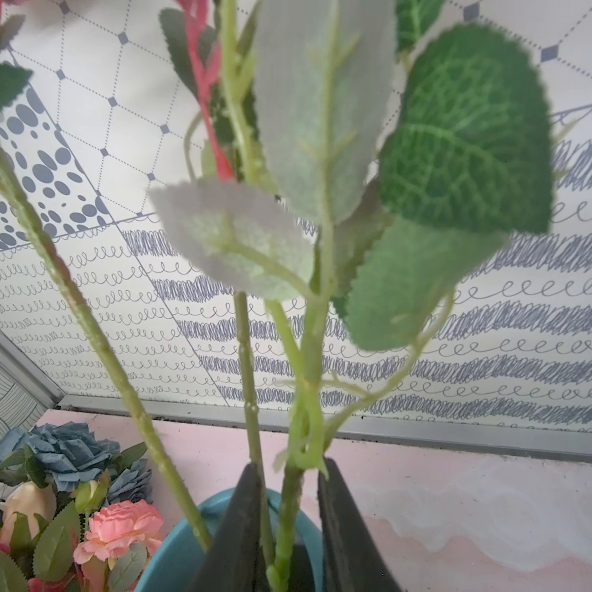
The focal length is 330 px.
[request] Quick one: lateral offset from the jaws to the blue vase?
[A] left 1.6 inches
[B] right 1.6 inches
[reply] A
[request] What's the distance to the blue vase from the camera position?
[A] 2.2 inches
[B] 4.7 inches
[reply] B
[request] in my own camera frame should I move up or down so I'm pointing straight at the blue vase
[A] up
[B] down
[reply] B
